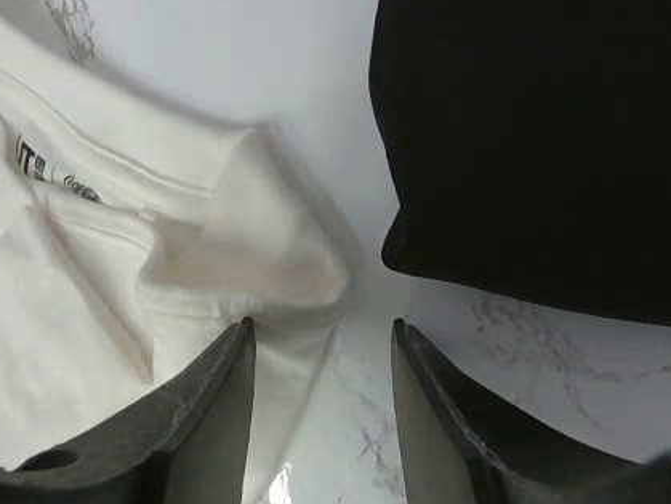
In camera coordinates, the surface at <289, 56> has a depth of 15.9 centimetres.
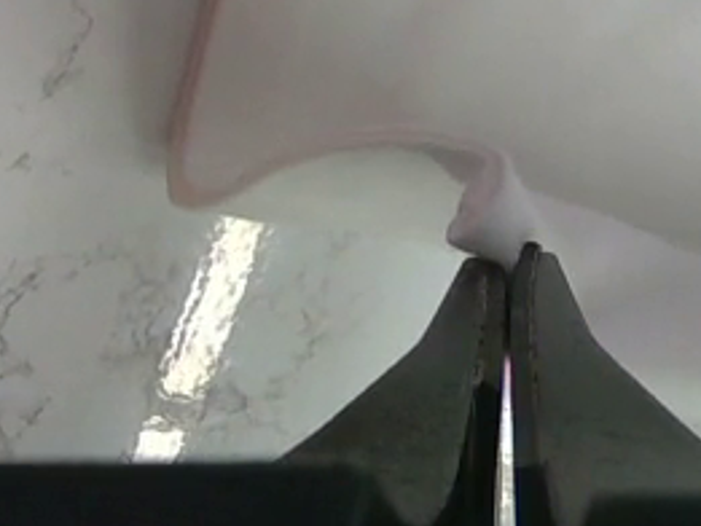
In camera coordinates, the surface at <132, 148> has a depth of 26.7 centimetres.
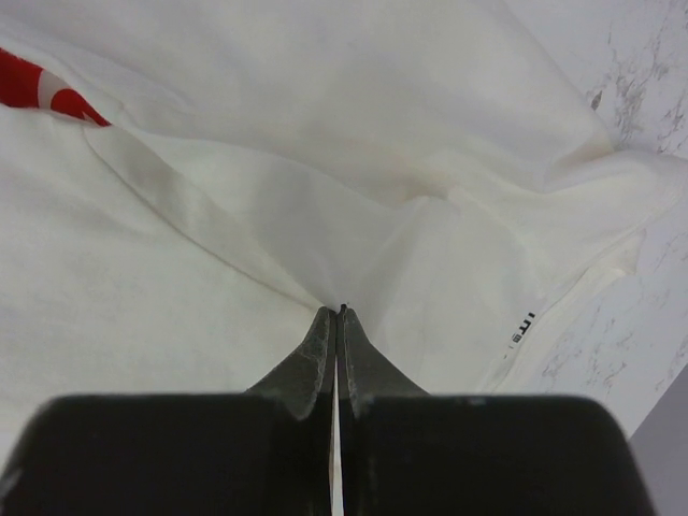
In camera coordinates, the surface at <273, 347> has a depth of 19.8 centimetres.
